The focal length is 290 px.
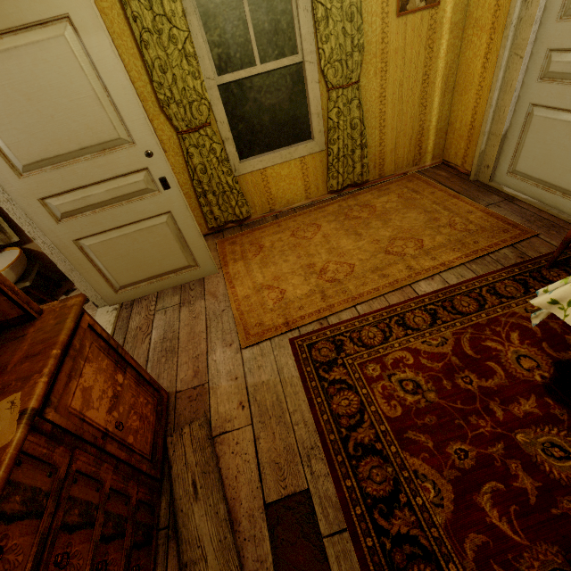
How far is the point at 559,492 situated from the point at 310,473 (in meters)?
1.09

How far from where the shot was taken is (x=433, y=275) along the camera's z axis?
231 centimetres

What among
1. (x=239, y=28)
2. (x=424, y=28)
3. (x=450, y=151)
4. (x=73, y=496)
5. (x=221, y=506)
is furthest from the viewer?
(x=450, y=151)

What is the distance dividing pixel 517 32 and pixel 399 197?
5.05ft

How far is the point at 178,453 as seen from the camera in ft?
5.38

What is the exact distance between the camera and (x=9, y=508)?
2.73ft

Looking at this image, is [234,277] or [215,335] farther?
[234,277]

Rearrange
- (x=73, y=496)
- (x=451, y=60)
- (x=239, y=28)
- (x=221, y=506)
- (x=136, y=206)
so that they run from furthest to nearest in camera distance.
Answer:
(x=451, y=60)
(x=239, y=28)
(x=136, y=206)
(x=221, y=506)
(x=73, y=496)

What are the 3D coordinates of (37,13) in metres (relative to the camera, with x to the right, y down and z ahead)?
(-1.34, -1.47, 1.54)

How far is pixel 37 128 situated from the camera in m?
1.84

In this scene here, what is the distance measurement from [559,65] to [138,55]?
3337 millimetres

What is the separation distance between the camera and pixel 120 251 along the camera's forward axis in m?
2.48

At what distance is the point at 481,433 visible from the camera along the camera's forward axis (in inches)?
57.0

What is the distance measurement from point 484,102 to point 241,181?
259 centimetres

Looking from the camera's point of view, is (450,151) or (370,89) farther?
(450,151)

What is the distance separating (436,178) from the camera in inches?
135

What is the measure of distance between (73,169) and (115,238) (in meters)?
0.58

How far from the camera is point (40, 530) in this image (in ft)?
2.92

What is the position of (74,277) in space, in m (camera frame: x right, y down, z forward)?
(-1.89, -0.08, 2.56)

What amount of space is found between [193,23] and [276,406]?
118 inches

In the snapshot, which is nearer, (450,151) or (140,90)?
(140,90)

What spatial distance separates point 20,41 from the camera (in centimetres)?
159

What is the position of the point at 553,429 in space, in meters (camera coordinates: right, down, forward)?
(1.31, 0.71, 1.40)
